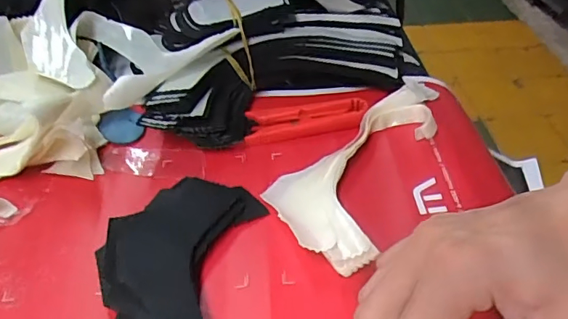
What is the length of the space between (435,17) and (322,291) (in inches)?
96.10

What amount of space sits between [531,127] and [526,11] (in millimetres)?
1009

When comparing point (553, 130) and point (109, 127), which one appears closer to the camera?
point (109, 127)

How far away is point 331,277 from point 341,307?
0.057 feet

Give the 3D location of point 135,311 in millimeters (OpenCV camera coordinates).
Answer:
(-69, 71, 239)

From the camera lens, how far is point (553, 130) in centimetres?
158.6

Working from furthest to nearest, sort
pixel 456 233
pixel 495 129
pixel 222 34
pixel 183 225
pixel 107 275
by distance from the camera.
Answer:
pixel 495 129 > pixel 222 34 > pixel 183 225 > pixel 107 275 > pixel 456 233

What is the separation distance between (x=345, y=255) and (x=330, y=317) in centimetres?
3.1

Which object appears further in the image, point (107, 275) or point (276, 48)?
point (276, 48)

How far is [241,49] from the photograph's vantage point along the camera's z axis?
1.164ft

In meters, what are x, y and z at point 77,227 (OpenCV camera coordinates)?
(-0.119, 0.039, 0.296)

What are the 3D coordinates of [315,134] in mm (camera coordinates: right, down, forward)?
(22, -17, 353)

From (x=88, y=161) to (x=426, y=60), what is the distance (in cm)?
168.4

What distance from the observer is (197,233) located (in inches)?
10.95

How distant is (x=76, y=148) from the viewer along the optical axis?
306 millimetres

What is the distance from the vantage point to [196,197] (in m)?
0.297

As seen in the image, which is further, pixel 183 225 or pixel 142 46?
pixel 142 46

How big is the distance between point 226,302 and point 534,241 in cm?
14.6

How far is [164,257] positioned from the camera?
26.3 centimetres

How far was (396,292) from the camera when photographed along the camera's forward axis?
0.212 metres

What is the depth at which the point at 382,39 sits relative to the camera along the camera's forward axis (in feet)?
1.362

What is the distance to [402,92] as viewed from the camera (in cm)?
35.9

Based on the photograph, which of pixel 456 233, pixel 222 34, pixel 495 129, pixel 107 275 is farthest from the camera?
pixel 495 129
